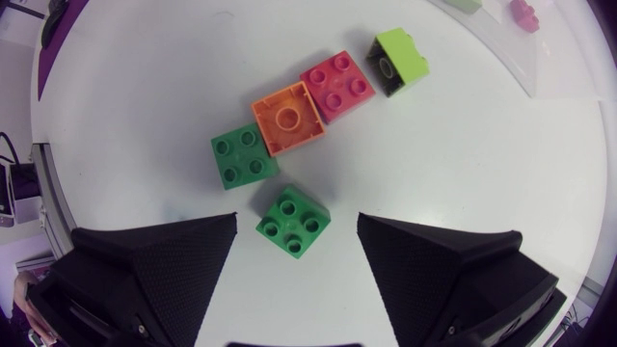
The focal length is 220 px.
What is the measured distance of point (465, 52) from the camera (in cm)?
12.1

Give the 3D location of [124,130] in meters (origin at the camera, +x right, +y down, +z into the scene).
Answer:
(-0.156, -0.028, 0.148)

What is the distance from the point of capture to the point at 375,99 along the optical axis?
0.130 m

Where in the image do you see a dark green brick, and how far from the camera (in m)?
(292, 224), 0.119 m

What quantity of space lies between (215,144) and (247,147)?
1.9cm

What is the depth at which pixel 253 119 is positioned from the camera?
0.452ft

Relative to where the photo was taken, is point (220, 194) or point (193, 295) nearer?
point (193, 295)

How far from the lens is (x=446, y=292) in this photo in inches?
1.62

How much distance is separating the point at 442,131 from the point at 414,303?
0.116 meters

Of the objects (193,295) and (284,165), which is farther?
(284,165)

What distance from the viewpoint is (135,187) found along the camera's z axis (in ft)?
0.490

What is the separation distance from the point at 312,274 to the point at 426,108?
138 millimetres

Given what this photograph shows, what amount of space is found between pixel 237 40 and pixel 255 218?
12.6 centimetres

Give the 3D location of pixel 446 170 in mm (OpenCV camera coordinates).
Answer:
(102, 5, 128)

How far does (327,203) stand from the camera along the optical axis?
0.136m

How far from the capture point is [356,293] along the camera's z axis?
13.7 centimetres

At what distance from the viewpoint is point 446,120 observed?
0.126 meters

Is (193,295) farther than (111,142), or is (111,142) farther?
(111,142)
